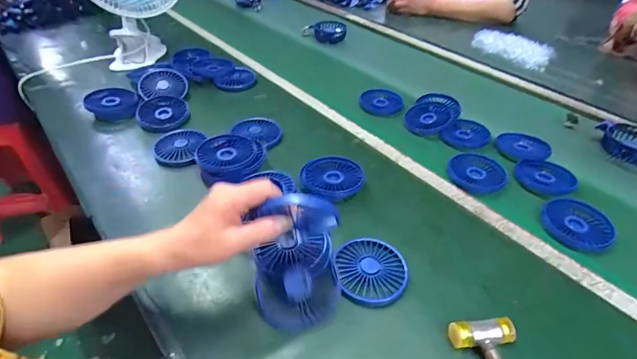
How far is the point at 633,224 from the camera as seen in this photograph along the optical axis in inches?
19.74

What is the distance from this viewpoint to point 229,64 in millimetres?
767

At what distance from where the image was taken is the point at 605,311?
40.5 cm

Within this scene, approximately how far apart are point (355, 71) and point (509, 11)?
20.80 inches

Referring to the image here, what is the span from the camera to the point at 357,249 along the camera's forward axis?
0.45 m

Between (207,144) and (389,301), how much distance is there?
0.35m

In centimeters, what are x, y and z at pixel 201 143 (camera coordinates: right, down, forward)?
(-18.3, -5.7, 57.1)

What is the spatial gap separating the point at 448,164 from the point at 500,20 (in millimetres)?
855

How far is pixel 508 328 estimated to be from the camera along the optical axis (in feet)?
1.19

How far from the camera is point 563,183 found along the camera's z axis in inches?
21.91

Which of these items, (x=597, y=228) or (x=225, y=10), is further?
(x=225, y=10)

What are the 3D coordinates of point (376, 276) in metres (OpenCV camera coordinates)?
(0.067, 0.111, 0.417)

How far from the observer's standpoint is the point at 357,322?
1.251 ft

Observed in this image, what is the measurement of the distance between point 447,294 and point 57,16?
1.01 meters

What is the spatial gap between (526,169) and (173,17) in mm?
858

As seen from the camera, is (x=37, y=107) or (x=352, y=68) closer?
(x=37, y=107)

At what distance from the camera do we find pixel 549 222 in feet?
1.68

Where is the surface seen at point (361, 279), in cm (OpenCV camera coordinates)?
(4.9, 11.3, 41.3)

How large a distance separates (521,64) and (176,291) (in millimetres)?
940

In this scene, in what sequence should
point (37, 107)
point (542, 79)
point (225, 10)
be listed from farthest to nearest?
point (225, 10) > point (542, 79) > point (37, 107)

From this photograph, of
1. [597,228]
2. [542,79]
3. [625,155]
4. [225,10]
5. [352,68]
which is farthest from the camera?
[352,68]

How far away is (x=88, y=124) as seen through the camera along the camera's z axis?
61.7cm

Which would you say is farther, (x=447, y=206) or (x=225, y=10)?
(x=225, y=10)
